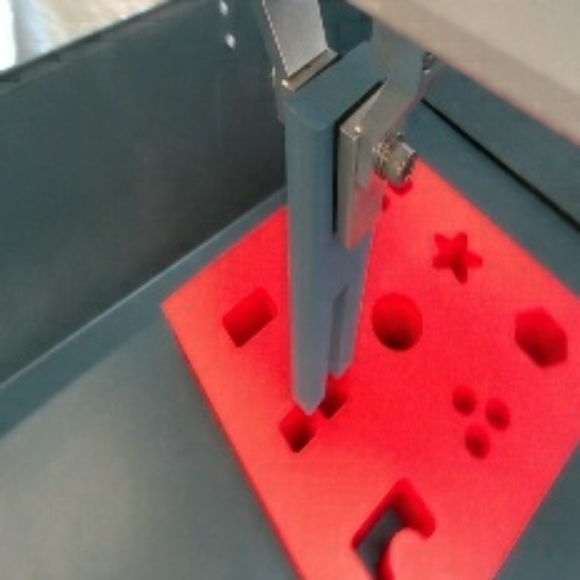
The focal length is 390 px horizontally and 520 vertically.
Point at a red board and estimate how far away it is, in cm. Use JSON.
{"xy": [473, 378], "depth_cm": 24.7}
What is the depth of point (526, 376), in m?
0.247
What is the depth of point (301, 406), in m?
0.233
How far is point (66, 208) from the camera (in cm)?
28.9
